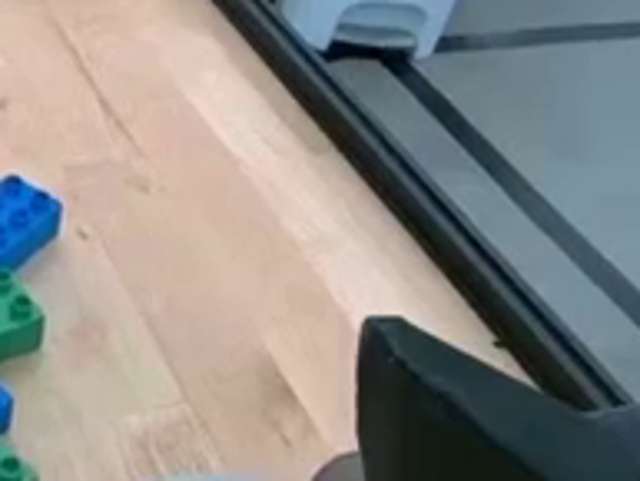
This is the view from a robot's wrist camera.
Q1. Tell me the distance from the viewpoint to pixel [147, 140]. I need it in centimetres. Answer in JSON.
A1. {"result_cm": 57.3}

Q2. What's the camera's distance to pixel [84, 117], in centimetres? Answer in JSON.
A2. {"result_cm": 57.3}

Q3. Which of these two is further from the camera: pixel [343, 247], pixel [459, 41]? Answer in JSON.
A3. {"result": "pixel [459, 41]"}

